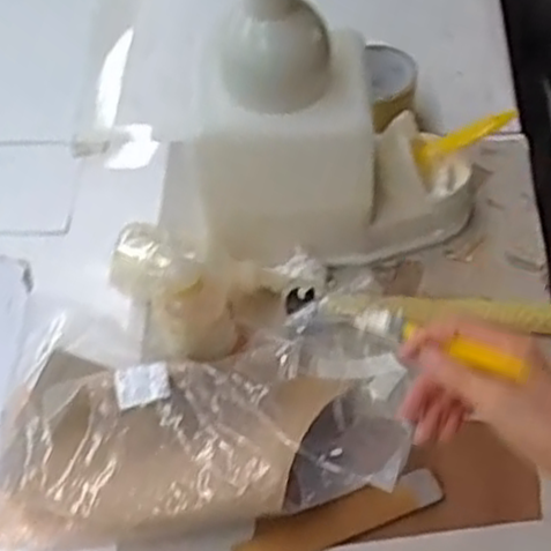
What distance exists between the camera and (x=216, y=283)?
69.5 centimetres

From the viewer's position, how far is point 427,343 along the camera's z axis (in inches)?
21.20

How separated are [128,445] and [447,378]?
0.873ft

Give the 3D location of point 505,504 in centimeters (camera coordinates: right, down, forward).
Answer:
(18.1, 18.0, 65.5)

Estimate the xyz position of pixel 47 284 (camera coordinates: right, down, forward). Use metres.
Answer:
(-0.206, 0.011, 0.813)

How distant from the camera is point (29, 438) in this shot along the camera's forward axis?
2.264 ft

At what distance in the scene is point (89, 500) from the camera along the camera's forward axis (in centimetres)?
64.1

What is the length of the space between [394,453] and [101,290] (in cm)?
32.8

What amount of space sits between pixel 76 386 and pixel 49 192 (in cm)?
27.6

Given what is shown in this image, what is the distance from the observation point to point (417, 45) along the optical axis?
4.111 feet

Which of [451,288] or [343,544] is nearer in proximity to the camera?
[343,544]

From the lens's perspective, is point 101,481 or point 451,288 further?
point 451,288

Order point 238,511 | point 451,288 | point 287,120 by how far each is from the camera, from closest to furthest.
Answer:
point 238,511 < point 287,120 < point 451,288

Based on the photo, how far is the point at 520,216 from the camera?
819mm

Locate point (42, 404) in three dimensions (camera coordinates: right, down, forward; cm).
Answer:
(-18.6, 10.5, 70.0)

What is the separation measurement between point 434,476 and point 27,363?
35.2cm

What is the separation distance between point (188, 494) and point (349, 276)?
265mm

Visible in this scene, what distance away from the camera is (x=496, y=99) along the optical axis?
1123 mm

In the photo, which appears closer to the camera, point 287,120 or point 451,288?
point 287,120

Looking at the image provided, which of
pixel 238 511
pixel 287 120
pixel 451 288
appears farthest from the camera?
pixel 451 288

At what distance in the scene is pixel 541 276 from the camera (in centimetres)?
78.1

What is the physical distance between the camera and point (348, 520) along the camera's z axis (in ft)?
2.16

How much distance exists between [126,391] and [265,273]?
0.17 meters
